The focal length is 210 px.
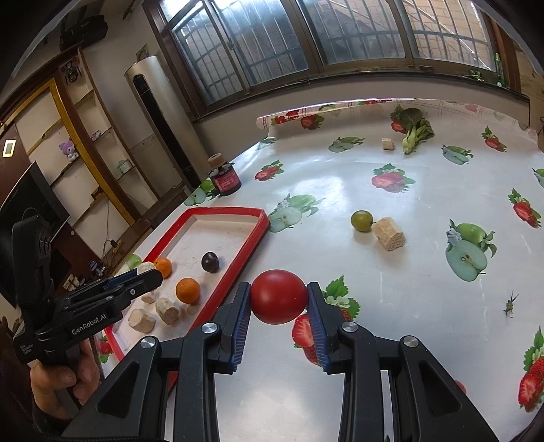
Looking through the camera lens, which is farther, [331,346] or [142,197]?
[142,197]

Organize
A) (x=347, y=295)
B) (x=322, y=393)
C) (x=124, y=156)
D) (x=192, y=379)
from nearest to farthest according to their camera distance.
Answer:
(x=192, y=379) → (x=322, y=393) → (x=347, y=295) → (x=124, y=156)

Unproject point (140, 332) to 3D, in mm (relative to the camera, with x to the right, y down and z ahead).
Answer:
(-198, 142, 231)

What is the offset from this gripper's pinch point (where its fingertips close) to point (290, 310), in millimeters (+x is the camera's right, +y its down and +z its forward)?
(6, 3, -28)

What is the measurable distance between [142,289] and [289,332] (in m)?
0.150

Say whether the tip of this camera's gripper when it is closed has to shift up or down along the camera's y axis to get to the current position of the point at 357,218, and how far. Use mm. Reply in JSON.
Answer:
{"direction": "up", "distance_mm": 56}

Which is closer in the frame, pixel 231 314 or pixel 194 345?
pixel 194 345

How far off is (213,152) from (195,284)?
213.9cm

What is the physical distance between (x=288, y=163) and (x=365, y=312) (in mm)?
373

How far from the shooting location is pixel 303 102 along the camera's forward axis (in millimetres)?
1207

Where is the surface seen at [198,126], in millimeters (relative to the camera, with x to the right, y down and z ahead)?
(-837, -1134, 1886)

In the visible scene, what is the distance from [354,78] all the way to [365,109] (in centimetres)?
77.8

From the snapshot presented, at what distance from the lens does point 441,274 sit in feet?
0.547

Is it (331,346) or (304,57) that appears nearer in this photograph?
(331,346)

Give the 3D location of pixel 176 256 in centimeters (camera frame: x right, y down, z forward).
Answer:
(-18.3, 4.1, 34.9)

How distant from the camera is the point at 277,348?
18.3cm

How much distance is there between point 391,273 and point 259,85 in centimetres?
172.8

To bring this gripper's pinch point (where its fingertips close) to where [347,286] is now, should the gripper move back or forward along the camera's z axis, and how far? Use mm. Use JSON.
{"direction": "forward", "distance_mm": 76}

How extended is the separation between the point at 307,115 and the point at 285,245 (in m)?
0.380

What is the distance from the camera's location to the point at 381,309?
0.568 feet

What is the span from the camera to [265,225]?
0.980ft

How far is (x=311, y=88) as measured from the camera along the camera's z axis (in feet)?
3.616

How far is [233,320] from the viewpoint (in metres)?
0.080

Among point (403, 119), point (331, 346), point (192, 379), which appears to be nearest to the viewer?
point (192, 379)

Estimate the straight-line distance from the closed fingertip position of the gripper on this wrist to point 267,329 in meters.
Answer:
0.096

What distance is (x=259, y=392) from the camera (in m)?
0.154

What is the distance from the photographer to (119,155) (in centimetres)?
150.9
